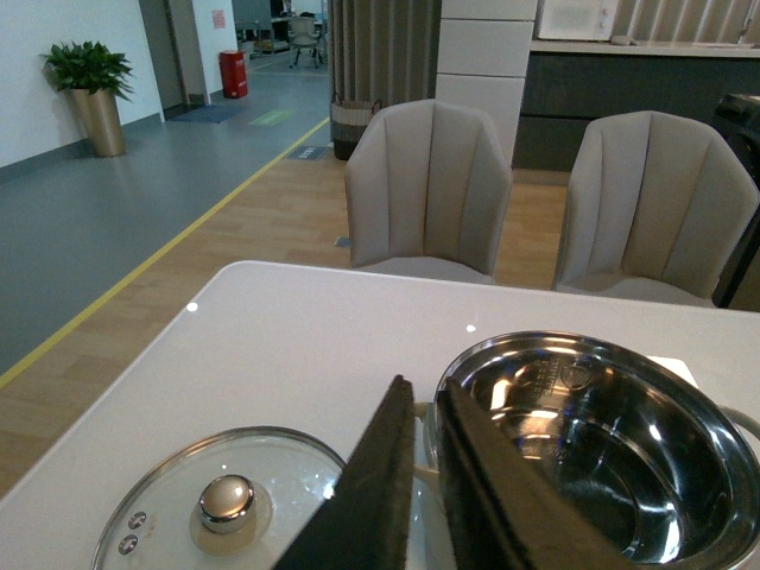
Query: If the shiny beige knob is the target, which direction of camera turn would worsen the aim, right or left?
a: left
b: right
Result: b
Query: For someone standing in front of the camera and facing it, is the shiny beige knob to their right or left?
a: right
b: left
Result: a
